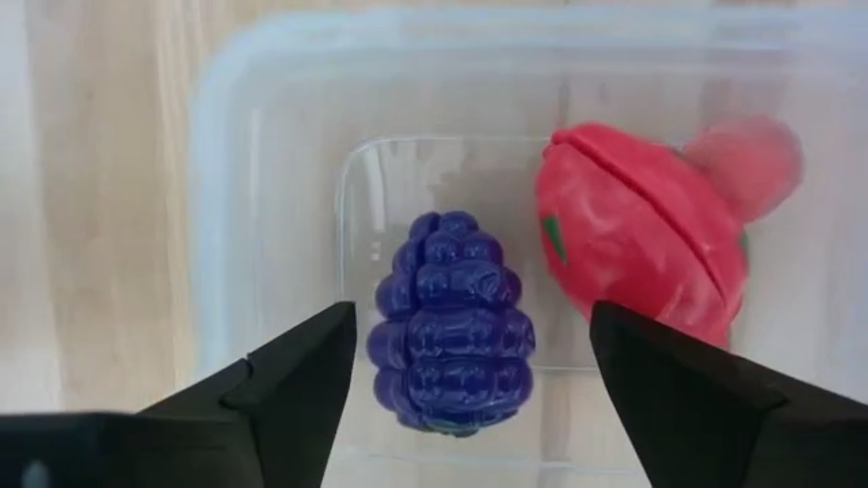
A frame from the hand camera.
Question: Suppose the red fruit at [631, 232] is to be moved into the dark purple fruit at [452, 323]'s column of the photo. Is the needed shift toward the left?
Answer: yes

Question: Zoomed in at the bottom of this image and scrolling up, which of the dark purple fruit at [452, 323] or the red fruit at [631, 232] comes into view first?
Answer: the dark purple fruit

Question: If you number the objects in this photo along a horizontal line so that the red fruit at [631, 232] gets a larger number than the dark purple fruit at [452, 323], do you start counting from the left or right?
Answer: left

